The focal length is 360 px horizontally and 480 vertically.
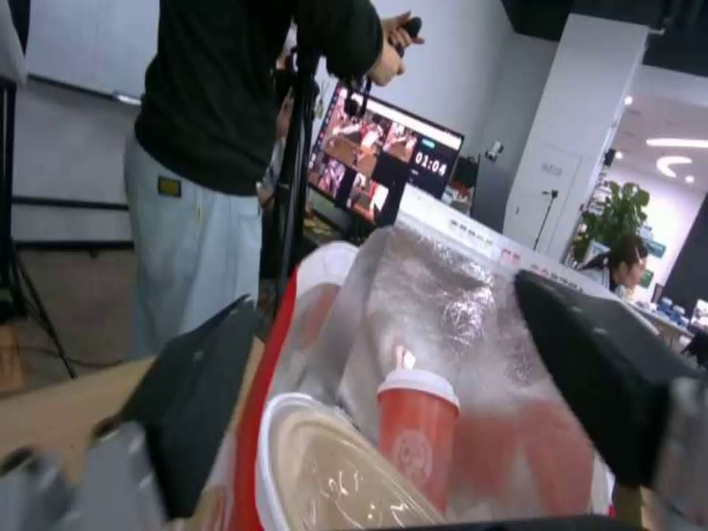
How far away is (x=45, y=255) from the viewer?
2057 mm

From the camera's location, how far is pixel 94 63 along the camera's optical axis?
2006 millimetres

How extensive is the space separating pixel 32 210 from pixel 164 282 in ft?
6.309

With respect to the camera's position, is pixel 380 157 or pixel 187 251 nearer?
pixel 187 251

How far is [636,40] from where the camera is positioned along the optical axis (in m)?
3.656

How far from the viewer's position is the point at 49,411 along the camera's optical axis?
1.338ft

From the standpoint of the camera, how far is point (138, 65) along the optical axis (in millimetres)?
2141

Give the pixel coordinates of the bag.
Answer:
[442,294]

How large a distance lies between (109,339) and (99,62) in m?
1.195

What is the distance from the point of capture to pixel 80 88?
200.3cm

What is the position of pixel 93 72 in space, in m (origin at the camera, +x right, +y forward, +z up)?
(-1.476, 2.021, 0.839)

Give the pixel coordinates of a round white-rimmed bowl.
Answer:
[324,473]

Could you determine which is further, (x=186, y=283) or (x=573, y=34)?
(x=573, y=34)

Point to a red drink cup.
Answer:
(417, 436)

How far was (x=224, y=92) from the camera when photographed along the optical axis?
70.3 cm

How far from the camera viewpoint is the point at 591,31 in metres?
3.835

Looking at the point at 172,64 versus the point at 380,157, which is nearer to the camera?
the point at 172,64

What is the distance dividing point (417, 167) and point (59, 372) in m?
1.643

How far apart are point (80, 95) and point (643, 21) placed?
16.006 feet

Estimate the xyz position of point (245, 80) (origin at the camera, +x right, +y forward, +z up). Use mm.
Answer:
(-218, 724, 286)
